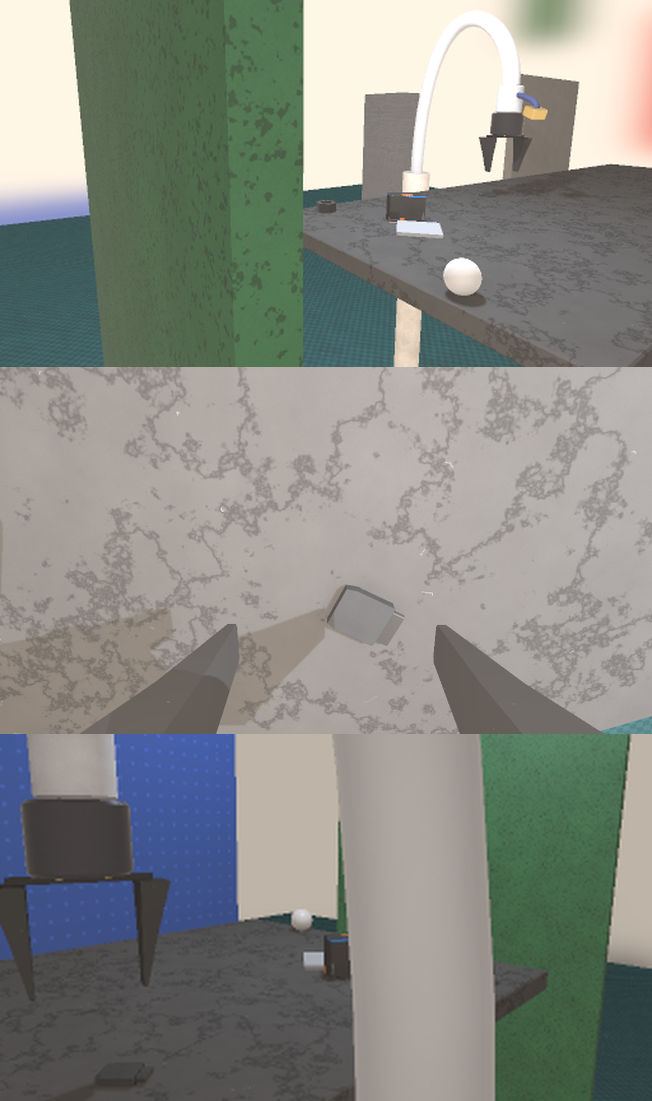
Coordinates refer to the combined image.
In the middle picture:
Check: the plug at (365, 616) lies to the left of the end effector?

No

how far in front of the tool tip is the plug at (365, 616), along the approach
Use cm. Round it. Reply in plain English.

For the fingertips to be even with the plug at (365, 616), the arm must advance 6 cm.

